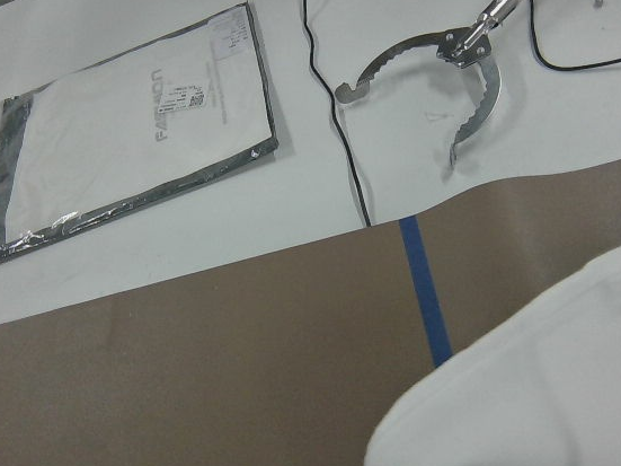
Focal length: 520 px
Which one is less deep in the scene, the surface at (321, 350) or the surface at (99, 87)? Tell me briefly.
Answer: The surface at (321, 350).
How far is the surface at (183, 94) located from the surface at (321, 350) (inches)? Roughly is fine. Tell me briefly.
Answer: Approximately 17 inches.
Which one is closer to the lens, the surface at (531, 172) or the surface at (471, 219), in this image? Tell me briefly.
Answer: The surface at (471, 219), I think.
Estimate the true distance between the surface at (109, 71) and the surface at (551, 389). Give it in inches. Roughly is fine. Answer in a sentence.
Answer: I'd say 25 inches.
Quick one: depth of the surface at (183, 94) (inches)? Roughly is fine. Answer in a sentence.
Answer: The surface at (183, 94) sits about 24 inches away.
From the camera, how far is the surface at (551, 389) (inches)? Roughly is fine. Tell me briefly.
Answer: Roughly 9 inches from the viewpoint.
